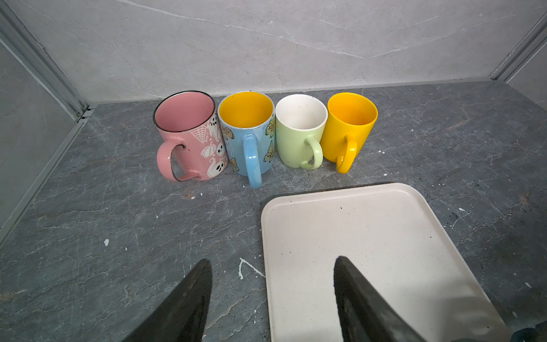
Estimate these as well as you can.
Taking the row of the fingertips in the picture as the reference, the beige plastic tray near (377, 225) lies above it.
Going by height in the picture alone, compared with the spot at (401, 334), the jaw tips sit higher.
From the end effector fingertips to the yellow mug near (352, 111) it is 32 centimetres.
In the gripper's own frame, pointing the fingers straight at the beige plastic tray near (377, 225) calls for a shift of 16 centimetres to the right and 13 centimetres down.
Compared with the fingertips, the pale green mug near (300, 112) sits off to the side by 5 centimetres to the right.
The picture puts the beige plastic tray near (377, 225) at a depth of 30 centimetres.
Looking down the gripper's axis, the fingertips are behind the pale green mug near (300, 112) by 27 centimetres.
